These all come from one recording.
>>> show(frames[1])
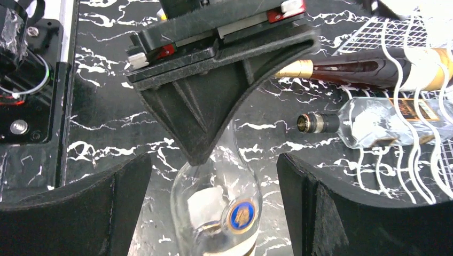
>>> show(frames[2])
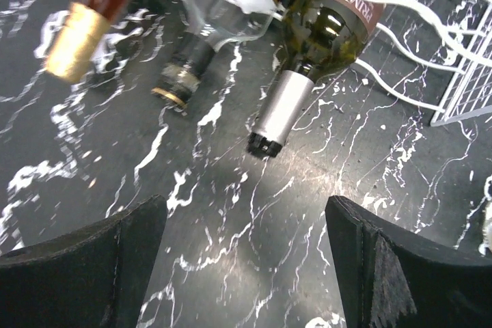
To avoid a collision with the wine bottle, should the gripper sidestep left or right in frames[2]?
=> right
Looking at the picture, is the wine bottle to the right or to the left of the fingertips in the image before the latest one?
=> right
